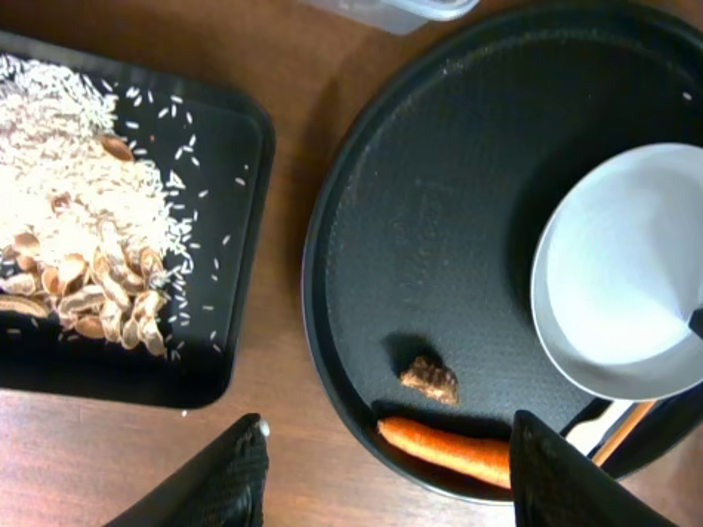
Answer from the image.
### in my own camera frame should I move up or down so I'm pointing straight at the shallow black tray at (570, 82)
up

### In the picture from the camera on the wrist, what's the up/down difference between the carrot at (474, 458) and the gripper's direction line, in inches? Roughly is fine.
8 in down

### How far sideways must you move the gripper to be aligned with the shallow black tray at (570, 82), in inches? Roughly is fine.
5 in right

### left or right of the jaws: the carrot at (474, 458)
right

### Robot, how far forward along the approach axis is the shallow black tray at (570, 82) from your fingertips, in inches? Roughly is fine.
10 in

